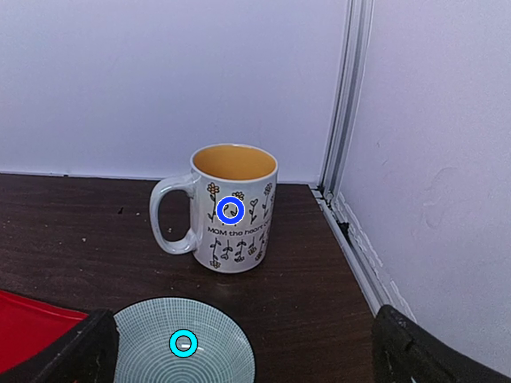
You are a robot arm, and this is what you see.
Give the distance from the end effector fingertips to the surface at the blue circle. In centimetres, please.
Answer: 18.8
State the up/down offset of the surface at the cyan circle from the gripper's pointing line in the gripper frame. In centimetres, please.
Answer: down: 11.9
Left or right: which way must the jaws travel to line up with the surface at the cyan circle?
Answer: left
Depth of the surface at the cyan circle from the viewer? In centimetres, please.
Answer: 20.4
